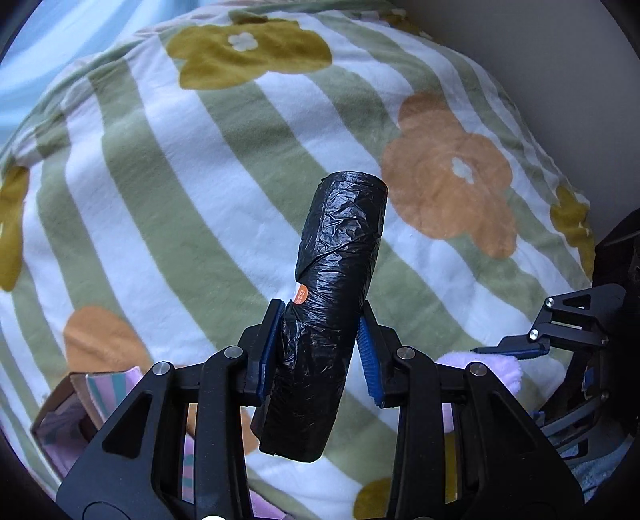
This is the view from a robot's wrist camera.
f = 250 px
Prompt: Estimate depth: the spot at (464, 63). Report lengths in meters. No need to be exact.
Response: 0.33 m from the camera.

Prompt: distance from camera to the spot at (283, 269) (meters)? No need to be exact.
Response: It's roughly 0.24 m from the lens.

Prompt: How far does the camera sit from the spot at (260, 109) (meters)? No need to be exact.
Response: Roughly 0.26 m from the viewpoint.

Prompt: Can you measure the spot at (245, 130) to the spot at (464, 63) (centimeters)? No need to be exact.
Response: About 45 cm apart.

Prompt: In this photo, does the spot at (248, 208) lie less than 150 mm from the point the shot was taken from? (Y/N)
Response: N

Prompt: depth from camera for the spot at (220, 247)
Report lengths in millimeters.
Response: Somewhere near 234 mm.

